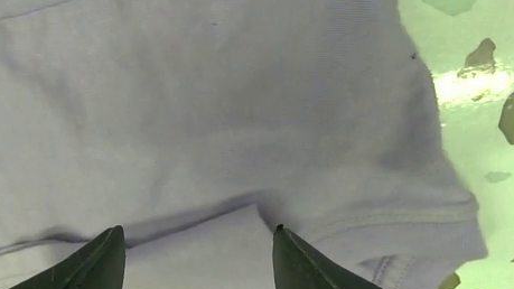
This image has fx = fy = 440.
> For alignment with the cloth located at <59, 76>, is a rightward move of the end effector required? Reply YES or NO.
NO.
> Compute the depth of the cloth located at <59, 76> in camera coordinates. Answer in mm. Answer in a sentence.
The depth of the cloth located at <59, 76> is 184 mm.
